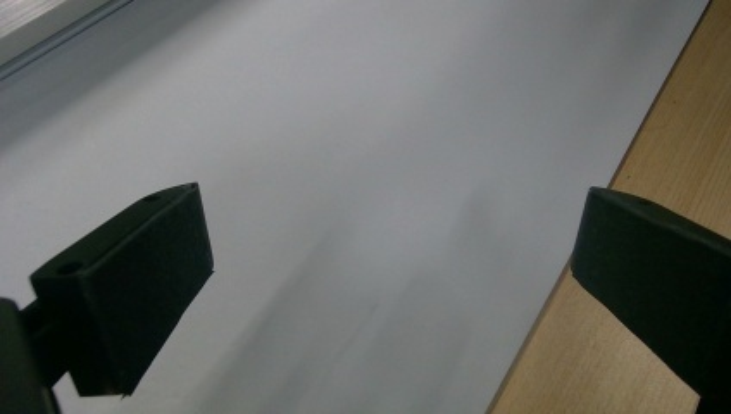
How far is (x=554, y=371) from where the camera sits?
0.420 ft

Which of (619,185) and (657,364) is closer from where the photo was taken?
(657,364)

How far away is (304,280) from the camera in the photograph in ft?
0.43

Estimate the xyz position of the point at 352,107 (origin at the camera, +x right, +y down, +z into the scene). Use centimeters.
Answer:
(-0.6, -4.5, 16.9)

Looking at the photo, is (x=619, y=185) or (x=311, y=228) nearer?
(x=311, y=228)

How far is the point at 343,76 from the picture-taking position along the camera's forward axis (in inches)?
6.99

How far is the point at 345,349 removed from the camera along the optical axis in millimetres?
122

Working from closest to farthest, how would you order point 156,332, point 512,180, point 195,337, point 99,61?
point 156,332 < point 195,337 < point 512,180 < point 99,61

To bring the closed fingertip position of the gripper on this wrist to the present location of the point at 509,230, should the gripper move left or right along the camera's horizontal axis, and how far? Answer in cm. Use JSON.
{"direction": "right", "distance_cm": 4.5}

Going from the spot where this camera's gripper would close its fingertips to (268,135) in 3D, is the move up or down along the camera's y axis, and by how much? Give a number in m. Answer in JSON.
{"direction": "up", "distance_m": 0.033}

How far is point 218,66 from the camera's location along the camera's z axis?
0.18m

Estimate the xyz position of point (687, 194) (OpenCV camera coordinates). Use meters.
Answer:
(0.141, -0.006, 0.163)

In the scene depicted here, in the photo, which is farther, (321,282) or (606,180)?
(606,180)

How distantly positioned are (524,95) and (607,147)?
0.04m

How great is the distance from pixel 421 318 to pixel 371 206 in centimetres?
4.6

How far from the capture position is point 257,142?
16.0cm

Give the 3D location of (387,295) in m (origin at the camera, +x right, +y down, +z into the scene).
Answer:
(0.007, 0.031, 0.130)

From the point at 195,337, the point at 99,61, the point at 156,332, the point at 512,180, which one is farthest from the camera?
the point at 99,61

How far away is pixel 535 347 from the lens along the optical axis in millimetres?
130

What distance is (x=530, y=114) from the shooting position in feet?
0.55

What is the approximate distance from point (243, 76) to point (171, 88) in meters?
0.03

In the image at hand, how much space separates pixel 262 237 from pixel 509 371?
0.10 meters

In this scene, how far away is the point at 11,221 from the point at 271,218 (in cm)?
10.0

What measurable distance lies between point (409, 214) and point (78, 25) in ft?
0.63

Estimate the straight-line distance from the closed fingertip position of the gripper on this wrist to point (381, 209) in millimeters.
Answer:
34

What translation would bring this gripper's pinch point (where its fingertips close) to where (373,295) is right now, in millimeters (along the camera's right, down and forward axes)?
(-7, 29, 18)

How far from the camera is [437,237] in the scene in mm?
140
